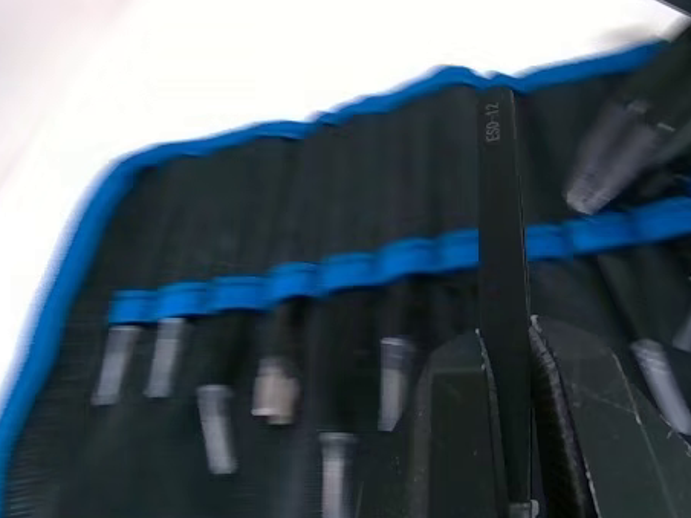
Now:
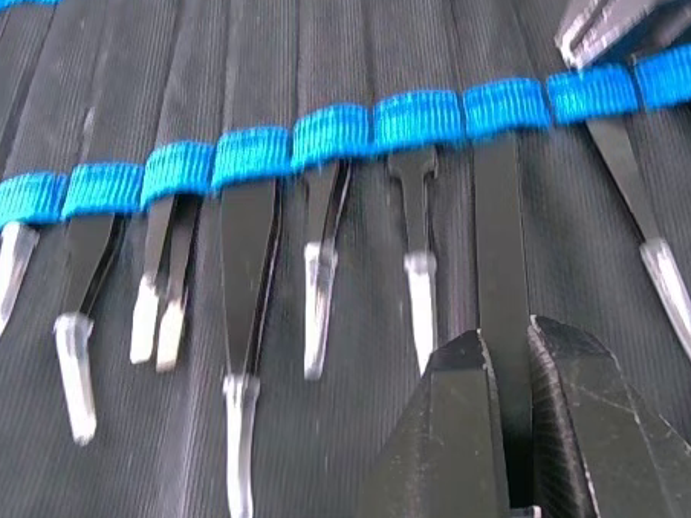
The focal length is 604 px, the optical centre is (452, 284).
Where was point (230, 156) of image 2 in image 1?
[331, 273]
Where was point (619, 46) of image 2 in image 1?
[616, 199]
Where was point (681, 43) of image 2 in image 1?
[664, 198]
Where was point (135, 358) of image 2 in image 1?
[256, 413]
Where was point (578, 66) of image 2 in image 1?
[587, 213]
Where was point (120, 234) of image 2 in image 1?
[251, 326]
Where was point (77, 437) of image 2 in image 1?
[211, 469]
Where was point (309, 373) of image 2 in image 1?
[382, 426]
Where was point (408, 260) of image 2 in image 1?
hidden
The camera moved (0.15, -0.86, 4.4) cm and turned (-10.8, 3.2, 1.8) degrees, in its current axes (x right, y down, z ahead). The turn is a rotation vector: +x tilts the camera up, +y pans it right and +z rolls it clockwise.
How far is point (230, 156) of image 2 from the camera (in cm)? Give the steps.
In image 1: (331, 273)
Lens distortion: small
Corrected for the turn = (331, 273) rotated by (10.8, -3.2, -1.8) degrees = (290, 161)
Parallax in x = 290 − 230 = 60 px
Pixels from centre = 290 − 452 = -162 px
Depth = (focal length × move right − pixels from centre × move ahead) ÷ parallax = (604 × 0.15 − (-162) × 4.4) ÷ 60 = (90.6 − (-712.8)) ÷ 60 = 803.4 ÷ 60 = 13.4 cm
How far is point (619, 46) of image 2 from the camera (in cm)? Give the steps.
In image 1: (616, 199)
Lens distortion: small
Corrected for the turn = (616, 199) rotated by (10.8, -3.2, -1.8) degrees = (582, 75)
Parallax in x = 582 − 619 = -37 px
Pixels from centre = 582 − 452 = 130 px
Depth = (focal length × move right − pixels from centre × move ahead) ÷ parallax = (604 × 0.15 − 130 × 4.4) ÷ (-37) = (90.6 − 572) ÷ (-37) = -481.4 ÷ (-37) = 13.0 cm
